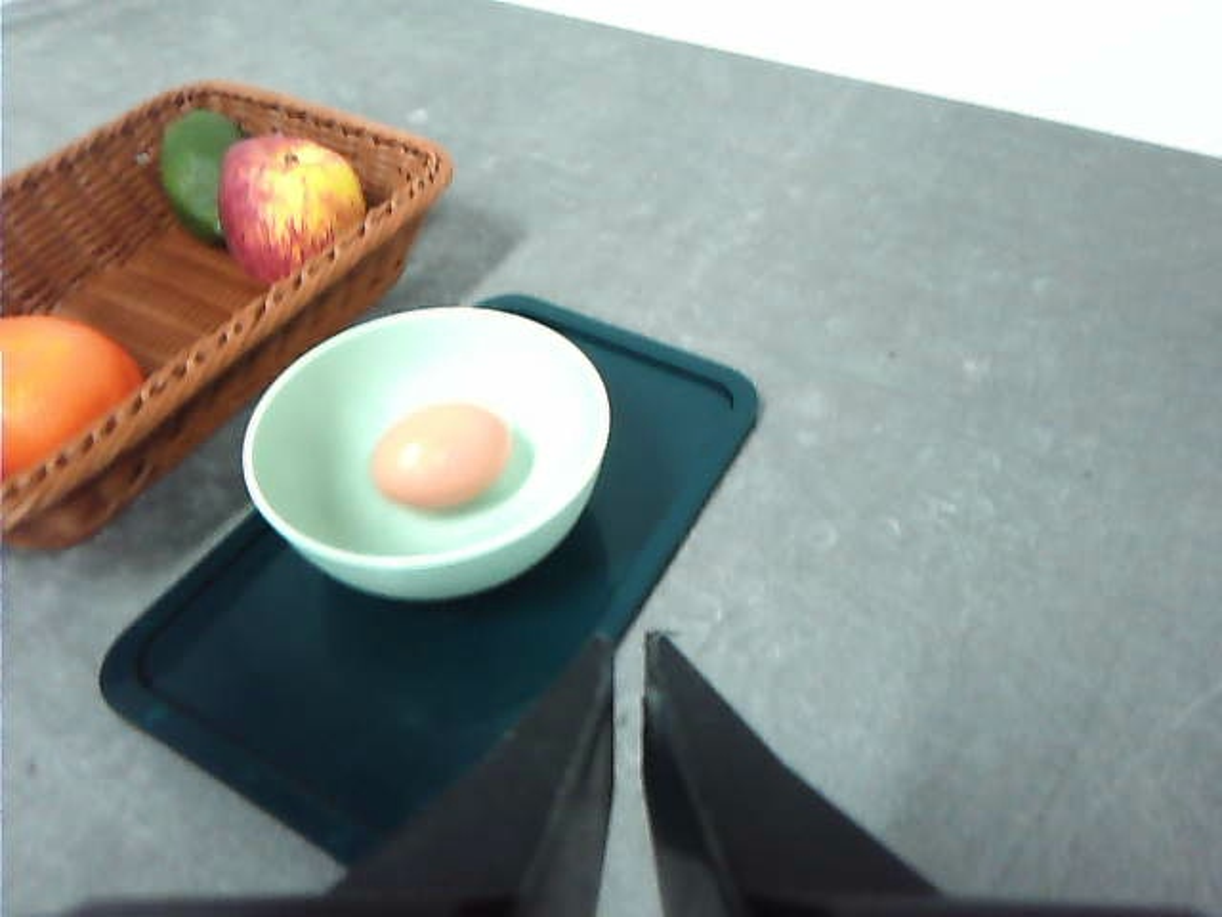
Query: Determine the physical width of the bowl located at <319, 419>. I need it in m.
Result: My estimate is 0.130 m.
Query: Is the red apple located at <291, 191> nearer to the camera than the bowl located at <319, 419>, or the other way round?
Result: the bowl
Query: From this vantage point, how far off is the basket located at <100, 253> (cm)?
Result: 46.7 cm or so.
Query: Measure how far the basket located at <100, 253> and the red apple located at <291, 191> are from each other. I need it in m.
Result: I get 0.138 m.
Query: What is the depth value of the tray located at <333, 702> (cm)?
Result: Estimated at 31.3 cm.
